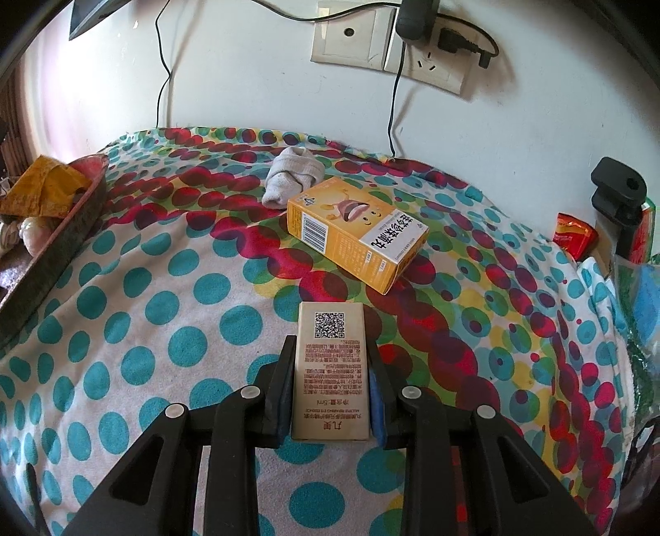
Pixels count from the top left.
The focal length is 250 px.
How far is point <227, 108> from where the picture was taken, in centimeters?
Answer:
28.2 cm or so.
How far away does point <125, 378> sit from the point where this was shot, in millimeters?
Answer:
Close to 100 mm.
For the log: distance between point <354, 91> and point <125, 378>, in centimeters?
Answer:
Just about 33.1 cm.
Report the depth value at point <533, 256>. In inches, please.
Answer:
8.4 in from the camera.
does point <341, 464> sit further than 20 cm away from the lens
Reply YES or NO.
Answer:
NO.
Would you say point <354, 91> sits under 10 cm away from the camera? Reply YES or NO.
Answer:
NO.
